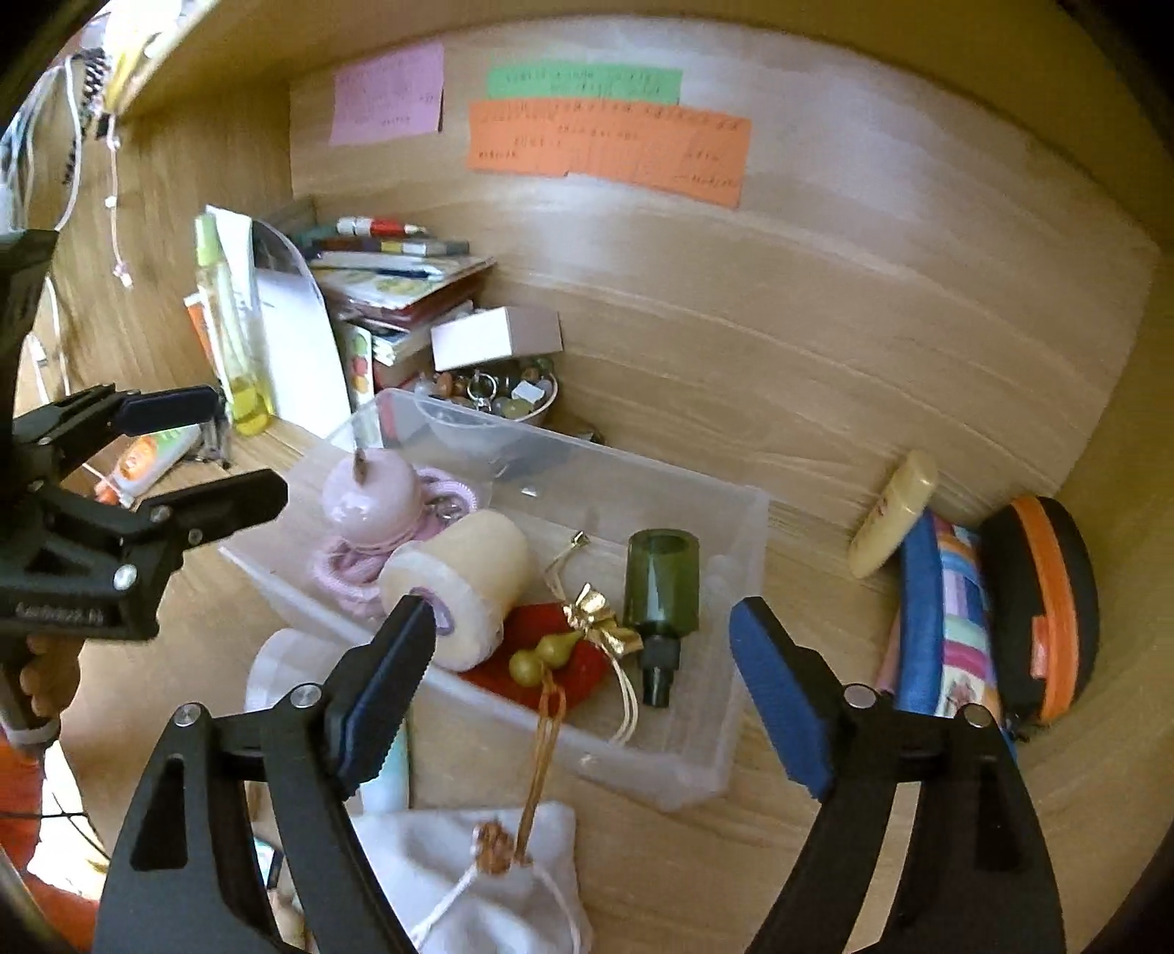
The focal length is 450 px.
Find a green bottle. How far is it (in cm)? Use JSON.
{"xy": [662, 588], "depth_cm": 22.7}
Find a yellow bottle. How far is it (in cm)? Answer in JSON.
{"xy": [910, 488], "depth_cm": 23.4}
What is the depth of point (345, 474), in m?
0.236
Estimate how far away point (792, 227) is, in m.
0.224
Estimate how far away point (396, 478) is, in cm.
24.1
